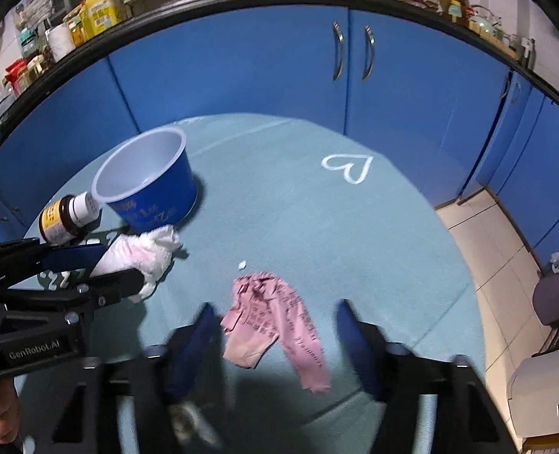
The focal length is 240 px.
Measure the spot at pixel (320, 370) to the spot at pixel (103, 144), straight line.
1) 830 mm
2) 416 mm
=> 2
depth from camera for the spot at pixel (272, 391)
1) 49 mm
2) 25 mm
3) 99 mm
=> 3
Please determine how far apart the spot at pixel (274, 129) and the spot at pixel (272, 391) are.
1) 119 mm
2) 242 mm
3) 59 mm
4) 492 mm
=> 2
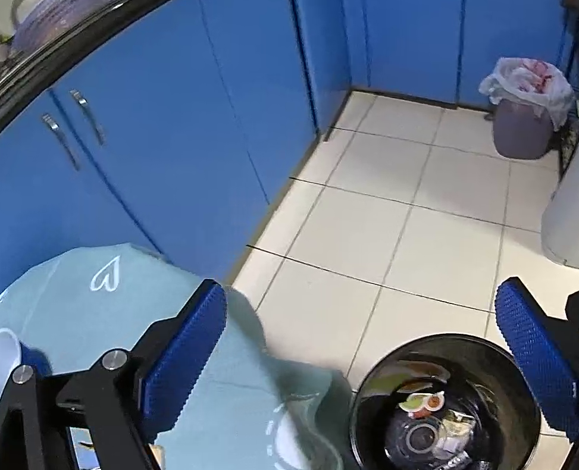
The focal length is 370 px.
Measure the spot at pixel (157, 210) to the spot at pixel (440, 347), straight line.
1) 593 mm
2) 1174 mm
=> 1
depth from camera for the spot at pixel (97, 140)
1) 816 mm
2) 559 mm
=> 2
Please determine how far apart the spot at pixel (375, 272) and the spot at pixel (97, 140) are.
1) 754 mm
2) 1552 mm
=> 1
